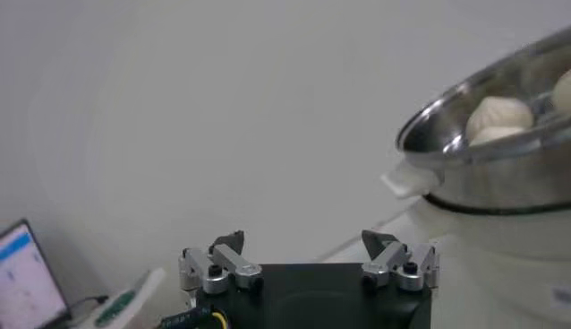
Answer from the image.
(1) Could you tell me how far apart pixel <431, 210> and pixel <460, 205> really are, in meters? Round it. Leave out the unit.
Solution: 0.05
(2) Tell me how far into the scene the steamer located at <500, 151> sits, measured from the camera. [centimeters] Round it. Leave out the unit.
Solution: 23
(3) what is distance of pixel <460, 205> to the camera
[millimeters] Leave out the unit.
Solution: 299
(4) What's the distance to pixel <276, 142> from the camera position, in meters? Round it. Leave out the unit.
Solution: 0.65
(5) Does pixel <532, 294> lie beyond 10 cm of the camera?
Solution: yes
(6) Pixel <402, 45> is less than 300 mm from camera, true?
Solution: no
